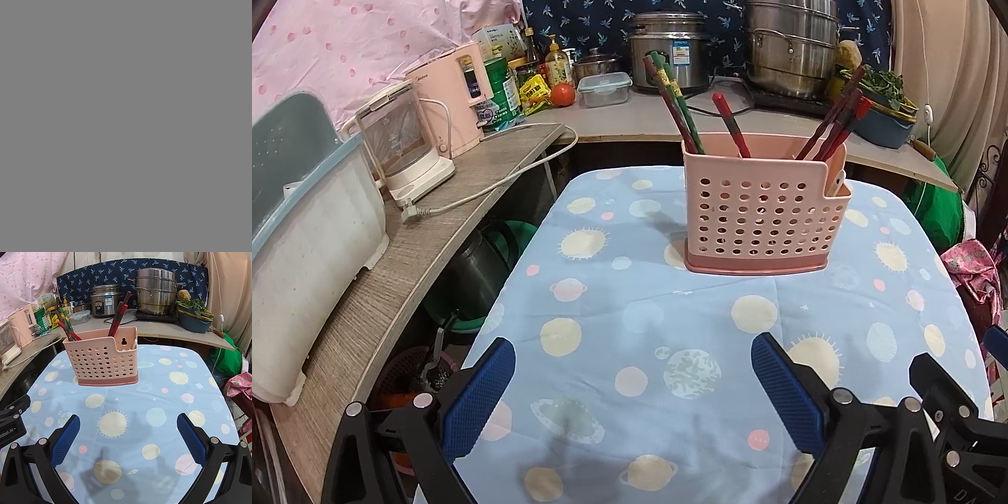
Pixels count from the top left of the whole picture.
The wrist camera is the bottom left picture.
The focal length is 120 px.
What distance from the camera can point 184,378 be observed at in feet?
1.13

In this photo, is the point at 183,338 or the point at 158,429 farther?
the point at 183,338

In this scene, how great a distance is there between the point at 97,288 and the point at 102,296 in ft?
0.29

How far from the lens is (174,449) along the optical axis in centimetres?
19.5

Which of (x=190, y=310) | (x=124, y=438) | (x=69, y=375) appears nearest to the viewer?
(x=124, y=438)

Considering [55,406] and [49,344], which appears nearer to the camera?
[55,406]

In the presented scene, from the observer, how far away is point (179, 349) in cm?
49.2

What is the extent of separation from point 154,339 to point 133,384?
0.36m

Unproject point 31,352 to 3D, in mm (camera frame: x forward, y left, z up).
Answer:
(445, 463, 130)

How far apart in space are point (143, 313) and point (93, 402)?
0.67 metres

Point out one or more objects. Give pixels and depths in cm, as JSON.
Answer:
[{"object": "pink perforated utensil holder", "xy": [102, 361], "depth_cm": 29.3}, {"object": "blue planet-print cloth", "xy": [147, 399], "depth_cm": 29.5}]

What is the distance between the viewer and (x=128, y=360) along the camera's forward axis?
29.5 centimetres

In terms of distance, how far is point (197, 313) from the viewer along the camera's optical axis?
477mm

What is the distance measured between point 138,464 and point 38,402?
0.34 metres

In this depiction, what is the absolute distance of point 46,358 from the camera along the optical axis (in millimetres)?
643

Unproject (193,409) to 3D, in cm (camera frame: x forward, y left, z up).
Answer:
(25.9, -16.9, -7.8)

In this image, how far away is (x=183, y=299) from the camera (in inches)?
25.63

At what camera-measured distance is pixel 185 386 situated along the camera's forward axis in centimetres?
32.1
